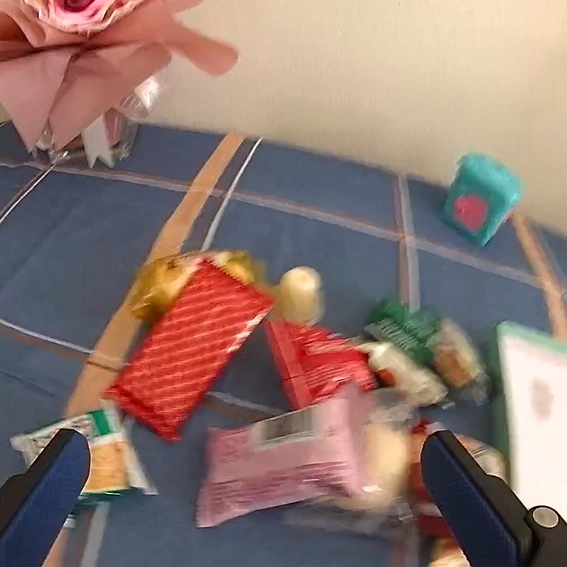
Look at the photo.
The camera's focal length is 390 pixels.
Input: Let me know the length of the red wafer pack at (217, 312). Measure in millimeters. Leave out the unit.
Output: 116
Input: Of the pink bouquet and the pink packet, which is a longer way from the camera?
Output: pink bouquet
